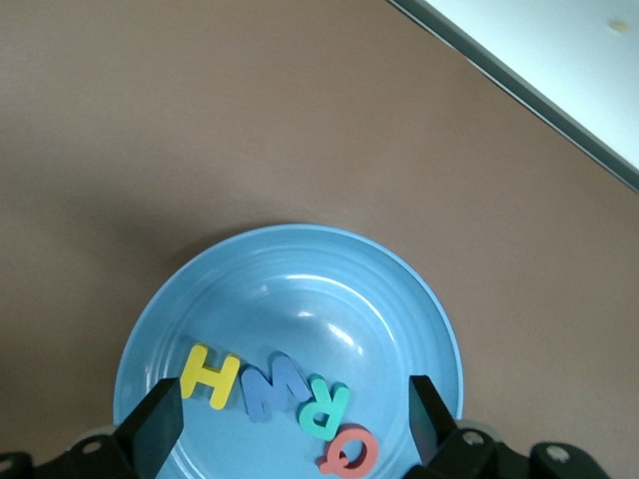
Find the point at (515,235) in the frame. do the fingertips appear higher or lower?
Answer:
Lower.
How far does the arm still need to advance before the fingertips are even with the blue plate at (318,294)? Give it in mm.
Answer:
Approximately 79 mm.
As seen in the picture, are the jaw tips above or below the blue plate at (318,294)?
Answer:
Below.
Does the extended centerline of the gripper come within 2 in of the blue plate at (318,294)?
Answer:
Yes.
